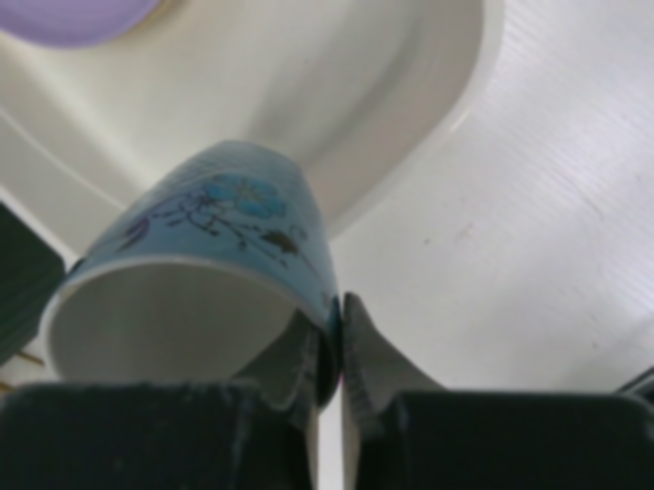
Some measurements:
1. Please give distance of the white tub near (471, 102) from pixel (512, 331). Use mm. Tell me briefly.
Roughly 195 millimeters.
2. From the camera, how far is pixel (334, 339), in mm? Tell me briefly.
Its depth is about 100 millimeters.
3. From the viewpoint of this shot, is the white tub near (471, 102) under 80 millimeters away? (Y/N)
N
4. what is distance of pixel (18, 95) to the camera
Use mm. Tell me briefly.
It's 297 millimeters away.
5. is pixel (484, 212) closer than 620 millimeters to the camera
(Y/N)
Y
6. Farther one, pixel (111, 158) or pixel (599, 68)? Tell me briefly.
The farther one is pixel (111, 158).
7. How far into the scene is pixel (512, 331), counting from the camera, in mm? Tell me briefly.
Roughly 317 millimeters from the viewpoint.
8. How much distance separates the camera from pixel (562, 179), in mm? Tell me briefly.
Somewhere near 267 millimeters.
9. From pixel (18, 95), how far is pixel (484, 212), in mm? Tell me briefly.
roughly 319 millimeters
